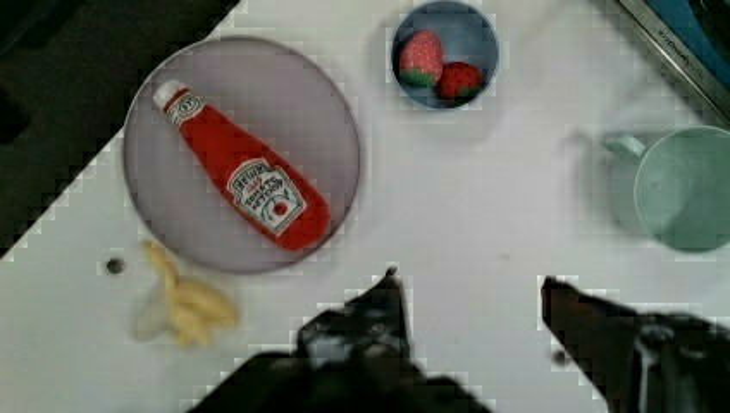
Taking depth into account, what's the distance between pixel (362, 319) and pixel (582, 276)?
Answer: Approximately 51.8 centimeters.
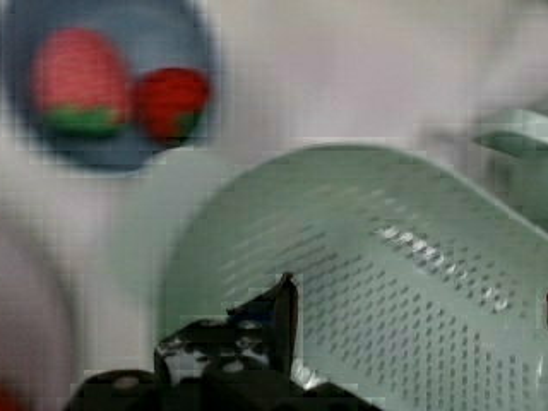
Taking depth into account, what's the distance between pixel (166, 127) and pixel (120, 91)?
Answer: Approximately 3.5 centimeters.
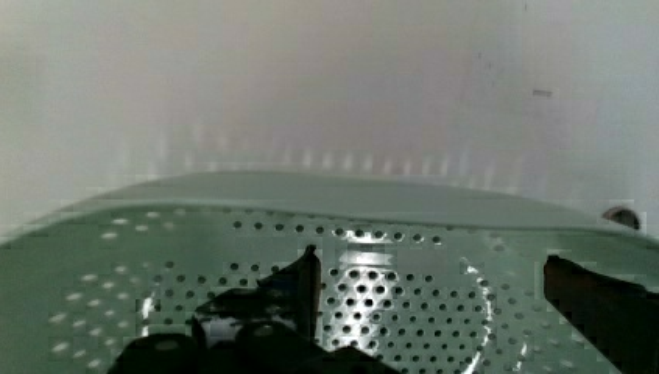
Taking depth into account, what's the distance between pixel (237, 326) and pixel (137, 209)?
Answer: Approximately 11.4 centimeters.
